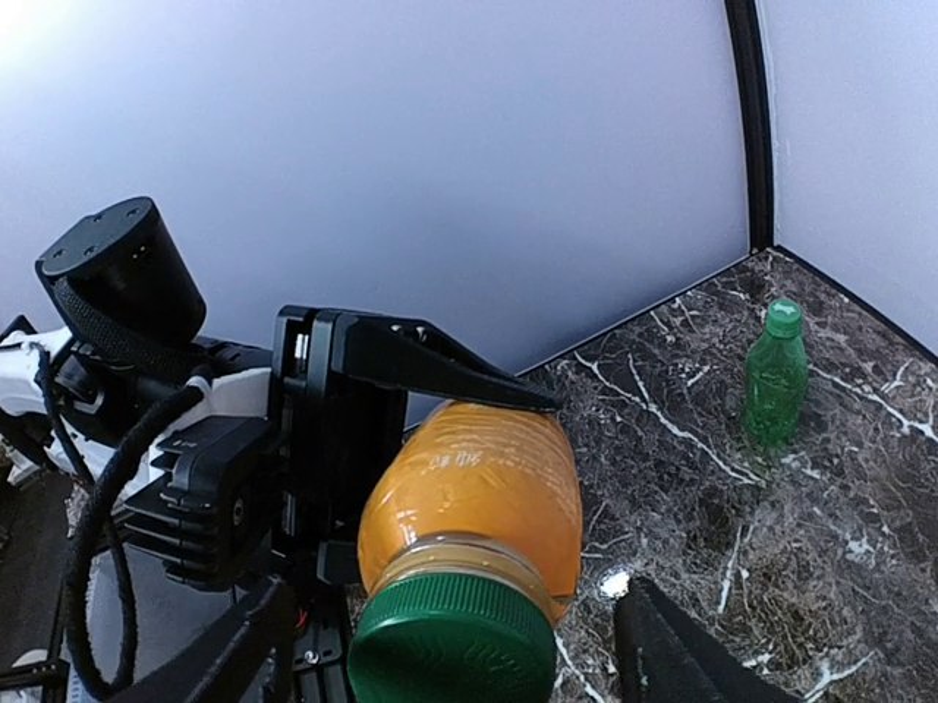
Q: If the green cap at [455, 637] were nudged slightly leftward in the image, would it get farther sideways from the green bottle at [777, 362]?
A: Yes.
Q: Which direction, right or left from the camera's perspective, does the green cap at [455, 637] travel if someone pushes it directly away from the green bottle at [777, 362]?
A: Left.
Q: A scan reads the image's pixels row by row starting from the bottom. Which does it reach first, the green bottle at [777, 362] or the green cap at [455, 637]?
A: The green cap.
